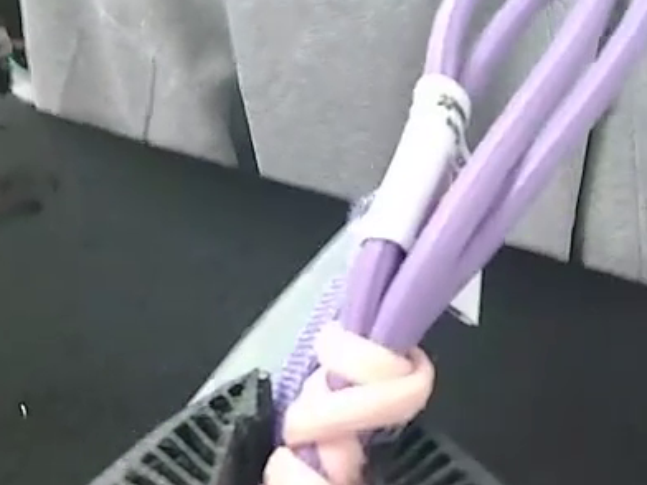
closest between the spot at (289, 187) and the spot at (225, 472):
The spot at (225, 472)
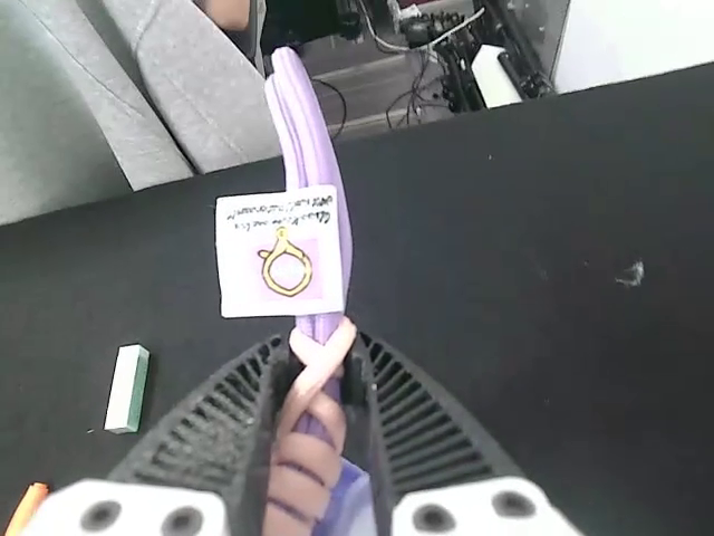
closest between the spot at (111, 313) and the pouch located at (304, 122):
The pouch located at (304, 122)
